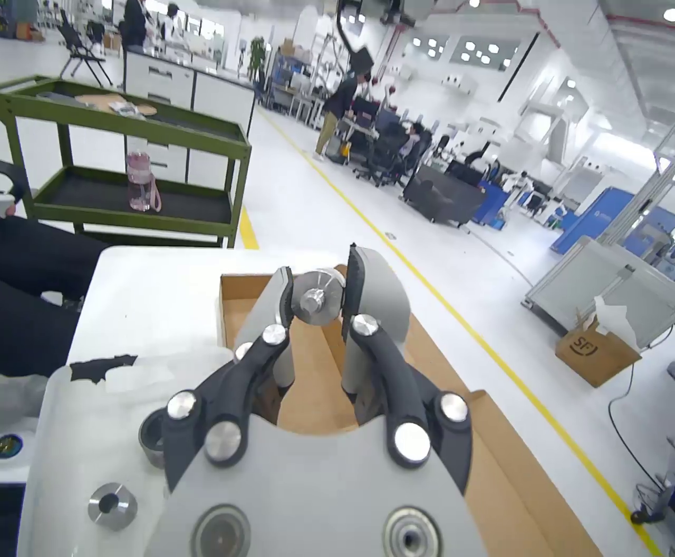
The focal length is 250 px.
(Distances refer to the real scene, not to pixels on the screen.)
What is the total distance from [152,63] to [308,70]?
4.860 meters

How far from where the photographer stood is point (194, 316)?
1.556ft

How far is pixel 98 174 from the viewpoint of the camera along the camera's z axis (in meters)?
0.954

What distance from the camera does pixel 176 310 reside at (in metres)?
0.470

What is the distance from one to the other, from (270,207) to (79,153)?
1456 mm

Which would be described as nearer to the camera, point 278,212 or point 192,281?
point 192,281

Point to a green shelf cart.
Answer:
[133, 142]

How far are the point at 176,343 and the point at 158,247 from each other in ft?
0.874

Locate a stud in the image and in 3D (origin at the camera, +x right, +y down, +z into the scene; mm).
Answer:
(315, 305), at (-7, 17, 110)

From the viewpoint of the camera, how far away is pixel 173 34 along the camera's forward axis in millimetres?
3059

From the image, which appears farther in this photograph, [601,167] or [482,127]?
[601,167]

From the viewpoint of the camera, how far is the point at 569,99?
12.879 ft

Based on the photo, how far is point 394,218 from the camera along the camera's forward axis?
293.6 centimetres

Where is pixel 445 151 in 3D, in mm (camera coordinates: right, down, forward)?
(1613, -1632, 3495)

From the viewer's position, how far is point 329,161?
4027mm

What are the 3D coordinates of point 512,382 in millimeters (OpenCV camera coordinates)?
(1070, 684, 1427)

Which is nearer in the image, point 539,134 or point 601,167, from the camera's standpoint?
point 601,167

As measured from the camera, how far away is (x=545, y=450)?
112.3cm

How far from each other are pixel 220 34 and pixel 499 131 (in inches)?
191.66
